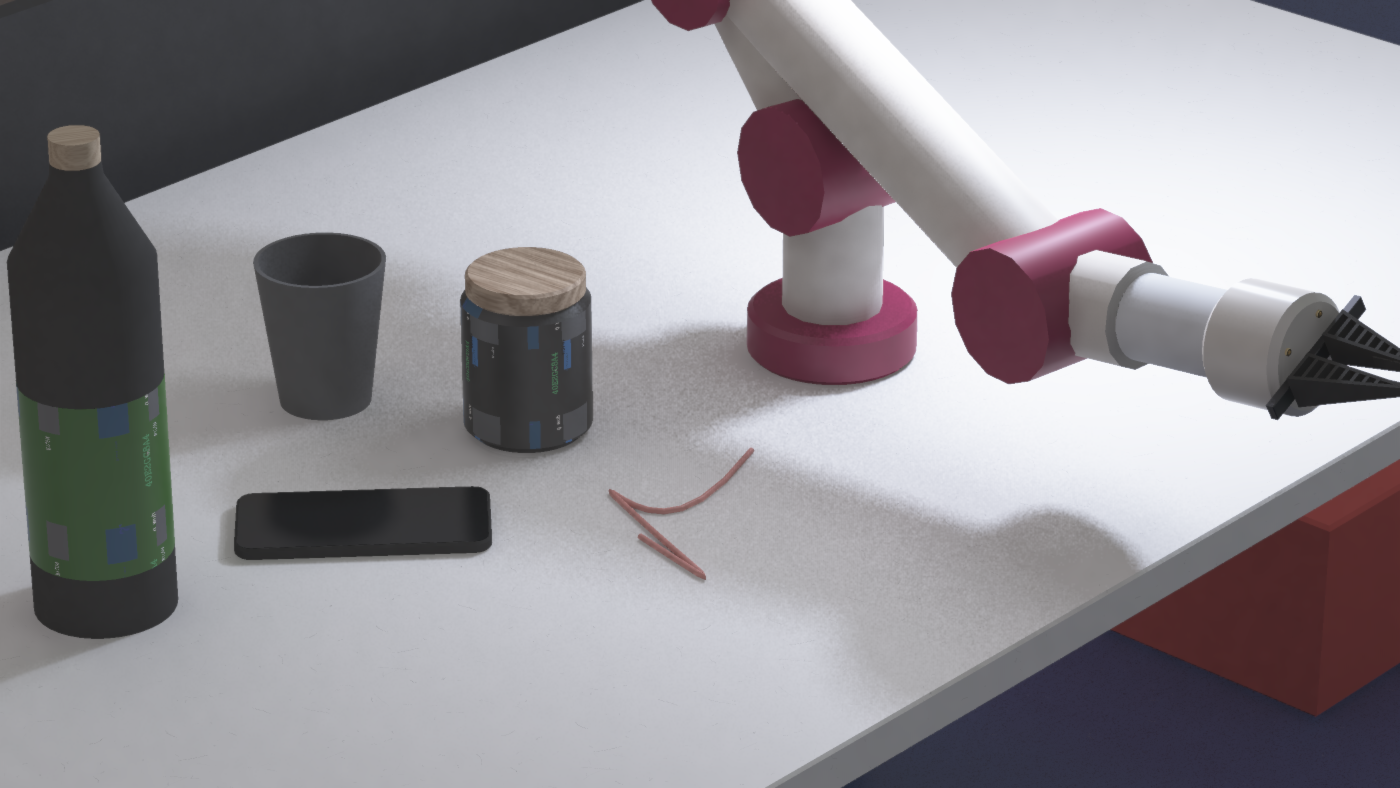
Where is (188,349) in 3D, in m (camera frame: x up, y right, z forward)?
(0.031, -0.351, 2.988)

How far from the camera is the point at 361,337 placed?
9.412 ft

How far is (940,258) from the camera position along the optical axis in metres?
3.121

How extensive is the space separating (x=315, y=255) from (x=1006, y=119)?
0.670 m

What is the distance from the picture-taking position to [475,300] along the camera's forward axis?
281.4 centimetres

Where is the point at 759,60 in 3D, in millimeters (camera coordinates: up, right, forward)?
(222, 40, 2904)

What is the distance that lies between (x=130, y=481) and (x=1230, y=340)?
66.1cm

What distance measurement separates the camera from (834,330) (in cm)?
293.3

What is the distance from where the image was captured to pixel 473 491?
9.128 ft

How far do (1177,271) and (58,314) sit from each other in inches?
35.93

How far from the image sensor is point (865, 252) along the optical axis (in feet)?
9.594

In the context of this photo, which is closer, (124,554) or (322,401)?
(124,554)

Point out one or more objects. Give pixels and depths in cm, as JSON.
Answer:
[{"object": "cup", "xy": [322, 320], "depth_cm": 284.7}, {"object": "phone", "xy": [363, 523], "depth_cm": 274.4}]

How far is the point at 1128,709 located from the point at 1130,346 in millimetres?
1671

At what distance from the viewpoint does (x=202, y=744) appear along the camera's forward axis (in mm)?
2518

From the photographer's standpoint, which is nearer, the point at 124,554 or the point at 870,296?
the point at 124,554

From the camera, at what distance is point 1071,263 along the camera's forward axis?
106.44 inches
